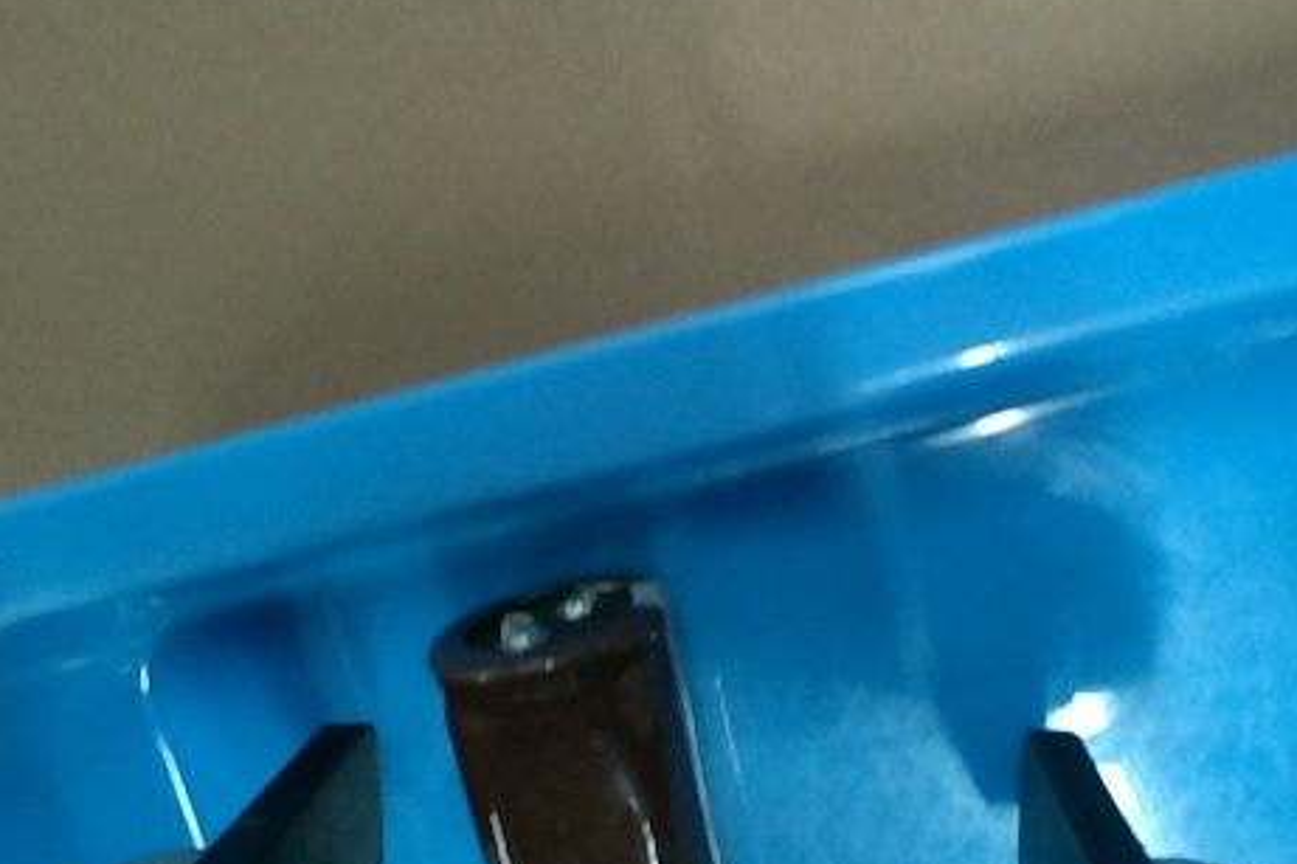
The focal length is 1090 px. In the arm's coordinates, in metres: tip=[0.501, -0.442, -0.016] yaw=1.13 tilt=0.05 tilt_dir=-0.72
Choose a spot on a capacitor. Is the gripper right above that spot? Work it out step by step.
Capacitor: at (586, 817)
Spot straight below the gripper: (700, 790)
Gap right in the picture ≈ -0.010 m
Gap up in the picture ≈ 0.017 m (measured in the arm's xy plane; from this camera angle, the point appears below the landing spot)
Picture right, in the arm's axes = (cos(yaw), sin(yaw)) = (cos(1.13), sin(1.13)) = (0.427, 0.904)
Picture up, in the arm's axes = (-sin(yaw), cos(yaw)) = (-0.904, 0.427)
Move = gap right × picture right + gap up × picture up = -0.010 × (0.427, 0.904) + 0.017 × (-0.904, 0.427) = (-0.020, -0.002) m
New position = tip + move = (0.501, -0.442) + (-0.020, -0.002) = (0.481, -0.444) m
Length of the move = √((-0.020)² + (-0.002)²) = 0.02010 m
Lined up (within 0.02 m)? 0.02010 ≥ 0.02, so no
